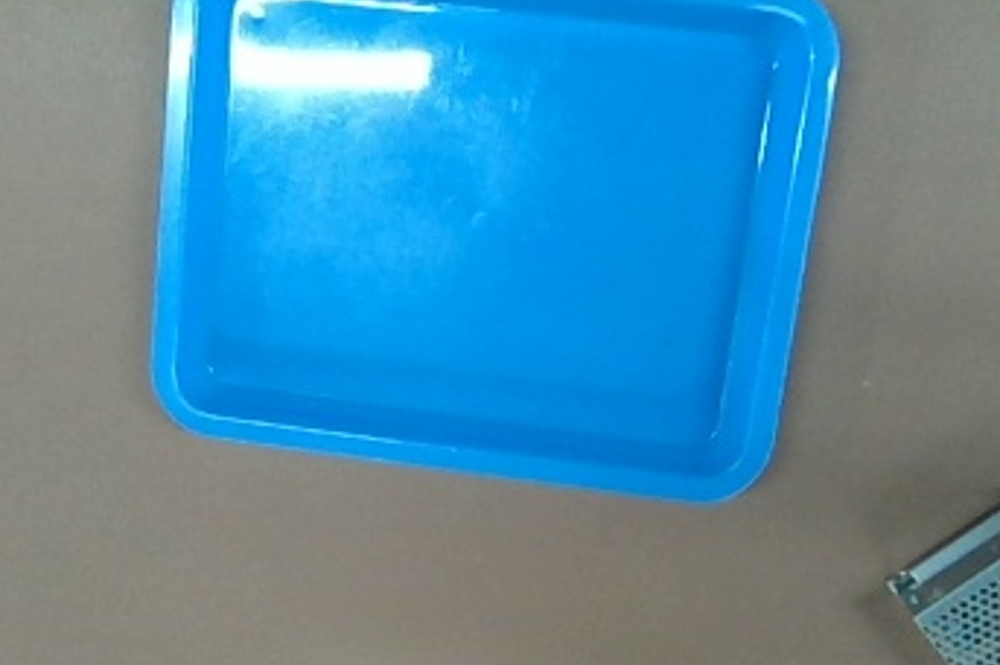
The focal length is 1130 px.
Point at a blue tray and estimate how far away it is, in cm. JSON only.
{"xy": [491, 199], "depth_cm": 60.7}
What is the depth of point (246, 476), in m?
0.652
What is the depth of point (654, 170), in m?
0.597
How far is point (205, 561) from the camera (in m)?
0.665
